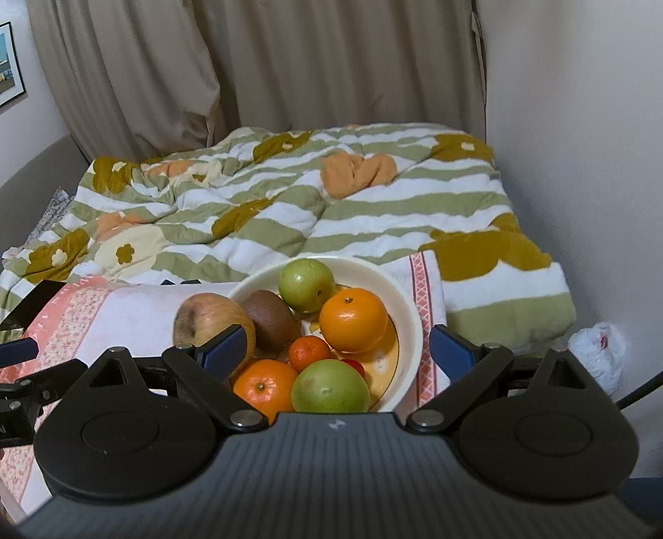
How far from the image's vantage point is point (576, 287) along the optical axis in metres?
0.592

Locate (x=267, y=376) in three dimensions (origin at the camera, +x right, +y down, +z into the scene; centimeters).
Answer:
(-5.1, 8.8, 21.4)

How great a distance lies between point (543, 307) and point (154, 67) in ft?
5.229

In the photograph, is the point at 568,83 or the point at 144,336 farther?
the point at 568,83

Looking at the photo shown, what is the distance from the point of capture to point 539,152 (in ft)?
2.317

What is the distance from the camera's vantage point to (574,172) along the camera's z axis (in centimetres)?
55.2

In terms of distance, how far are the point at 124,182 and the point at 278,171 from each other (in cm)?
63.2

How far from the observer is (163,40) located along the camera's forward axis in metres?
0.912

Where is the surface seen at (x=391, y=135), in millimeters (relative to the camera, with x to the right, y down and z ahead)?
(200, -439, 1047)

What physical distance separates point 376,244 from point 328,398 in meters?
0.434

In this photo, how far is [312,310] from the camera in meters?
0.292

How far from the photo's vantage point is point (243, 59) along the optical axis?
1.076 m

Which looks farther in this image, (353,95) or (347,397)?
(353,95)

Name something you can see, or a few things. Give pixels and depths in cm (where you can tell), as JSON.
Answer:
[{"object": "cream ceramic bowl", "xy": [408, 315], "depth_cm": 25.9}, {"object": "striped green floral quilt", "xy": [332, 216], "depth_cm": 76.9}, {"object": "white plastic bag", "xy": [599, 348]}, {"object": "big bruised apple", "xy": [207, 317], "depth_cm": 21.0}, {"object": "brown kiwi", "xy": [272, 317], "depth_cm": 26.9}]

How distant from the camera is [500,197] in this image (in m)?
0.667

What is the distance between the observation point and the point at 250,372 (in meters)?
0.219

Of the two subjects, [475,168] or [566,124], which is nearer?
[566,124]

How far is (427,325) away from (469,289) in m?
0.179
